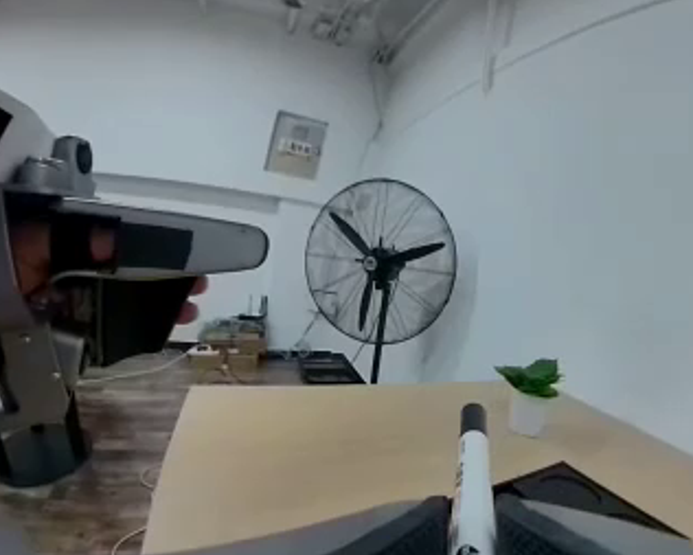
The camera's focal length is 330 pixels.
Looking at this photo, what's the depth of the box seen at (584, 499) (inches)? 10.0 in.
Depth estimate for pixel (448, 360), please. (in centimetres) 146.1 cm.
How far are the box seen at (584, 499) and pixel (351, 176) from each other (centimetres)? 307.4 cm.
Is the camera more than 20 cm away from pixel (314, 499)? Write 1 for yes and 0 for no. 1
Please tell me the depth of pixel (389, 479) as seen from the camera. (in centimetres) 43.0 cm.
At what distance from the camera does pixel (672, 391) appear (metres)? 0.492 m.
